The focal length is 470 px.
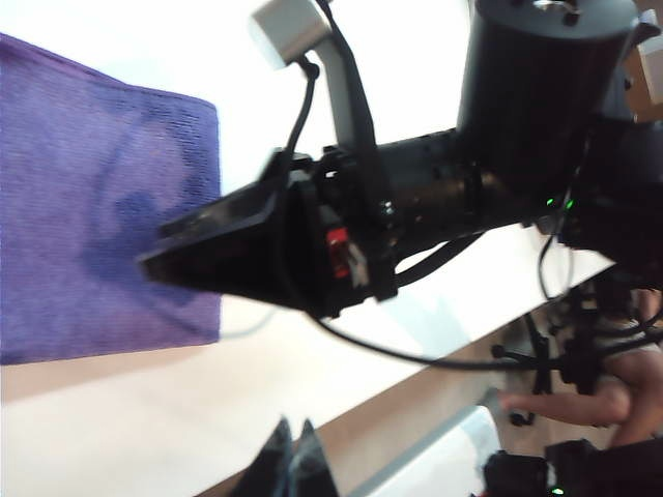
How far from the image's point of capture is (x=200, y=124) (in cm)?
29.5

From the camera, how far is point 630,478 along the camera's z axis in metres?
0.427

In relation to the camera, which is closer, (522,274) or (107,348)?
(107,348)

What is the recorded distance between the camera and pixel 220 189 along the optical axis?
30.1 centimetres

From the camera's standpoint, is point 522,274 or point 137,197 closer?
point 137,197

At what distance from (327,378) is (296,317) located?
0.060 meters

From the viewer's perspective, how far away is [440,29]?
669mm

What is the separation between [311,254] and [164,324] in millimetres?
121

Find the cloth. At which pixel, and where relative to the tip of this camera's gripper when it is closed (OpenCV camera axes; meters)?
(98,207), offset (-0.117, -0.060, 0.153)

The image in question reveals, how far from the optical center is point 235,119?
34.8cm

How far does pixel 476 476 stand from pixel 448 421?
76 mm

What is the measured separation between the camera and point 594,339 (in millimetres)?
2373

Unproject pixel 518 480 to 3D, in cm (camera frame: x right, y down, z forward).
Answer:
(20.1, 26.2, 53.5)

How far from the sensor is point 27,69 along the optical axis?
0.742 ft

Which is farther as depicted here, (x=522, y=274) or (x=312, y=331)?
(x=522, y=274)

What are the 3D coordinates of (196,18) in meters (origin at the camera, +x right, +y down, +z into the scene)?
(-0.102, -0.164, 0.334)

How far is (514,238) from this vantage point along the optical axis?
76.9 centimetres

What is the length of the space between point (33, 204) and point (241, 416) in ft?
0.587
